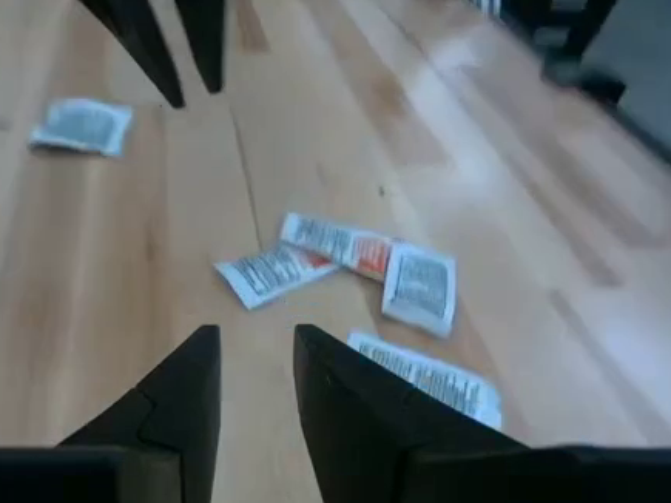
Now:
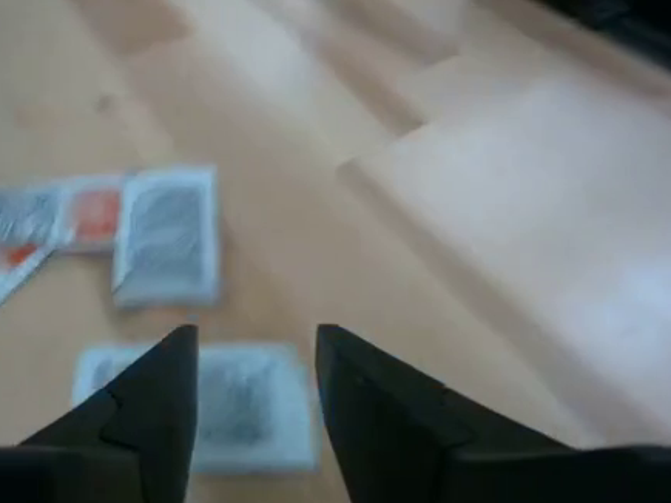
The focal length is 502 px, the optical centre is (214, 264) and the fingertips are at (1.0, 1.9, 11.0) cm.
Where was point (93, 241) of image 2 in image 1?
[369, 271]
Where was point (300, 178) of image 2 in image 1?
[517, 287]
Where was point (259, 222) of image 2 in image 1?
[484, 303]
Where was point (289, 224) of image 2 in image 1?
[504, 312]
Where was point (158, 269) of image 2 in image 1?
[417, 303]
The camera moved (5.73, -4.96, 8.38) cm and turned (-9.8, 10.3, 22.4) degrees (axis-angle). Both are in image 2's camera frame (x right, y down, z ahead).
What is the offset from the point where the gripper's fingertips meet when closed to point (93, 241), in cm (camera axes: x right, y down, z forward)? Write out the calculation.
Same point in image 1: (369, 271)
Lens distortion: small
Without the rotation = (369, 271) rotated by (9.8, -10.3, -22.4) degrees = (253, 146)
Parallax in x = 253 − 93 = 160 px
Pixels from centre = 253 − 214 = 39 px
Depth = (focal length × move right − pixels from centre × move ahead) ÷ parallax = (502 × 5.73 − 39 × 8.38) ÷ 160 = (2876.46 − 326.82) ÷ 160 = 2549.64 ÷ 160 = 15.9 cm
Right of the camera = (x − centre x) × depth ÷ focal length = (93 − 214) × 15.9 ÷ 502 = -3.8 cm
Down from the camera = (y − centre y) × depth ÷ focal length = (241 − 264) × 15.9 ÷ 502 = -0.7 cm
Offset = (right, down, depth) − fingertips = (-3.8, -0.7, 15.9) − (1.0, 1.9, 11.0) = (-4.8, -2.6, 4.9) cm
Between the fingers? no
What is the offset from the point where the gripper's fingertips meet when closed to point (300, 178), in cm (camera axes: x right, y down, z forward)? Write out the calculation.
Same point in image 1: (517, 287)
Lens distortion: small
Without the rotation = (517, 287) rotated by (9.8, -10.3, -22.4) degrees = (383, 110)
Parallax in x = 383 − 300 = 83 px
Pixels from centre = 383 − 214 = 169 px
Depth = (focal length × move right − pixels from centre × move ahead) ÷ parallax = (502 × 5.73 − 169 × 8.38) ÷ 83 = (2876.46 − 1416.22) ÷ 83 = 1460.24 ÷ 83 = 17.6 cm
Right of the camera = (x − centre x) × depth ÷ focal length = (300 − 214) × 17.6 ÷ 502 = 3.0 cm
Down from the camera = (y − centre y) × depth ÷ focal length = (178 − 264) × 17.6 ÷ 502 = -3.0 cm
Offset = (right, down, depth) − fingertips = (3.0, -3.0, 17.6) − (1.0, 1.9, 11.0) = (2.0, -4.9, 6.6) cm
Between the fingers? no
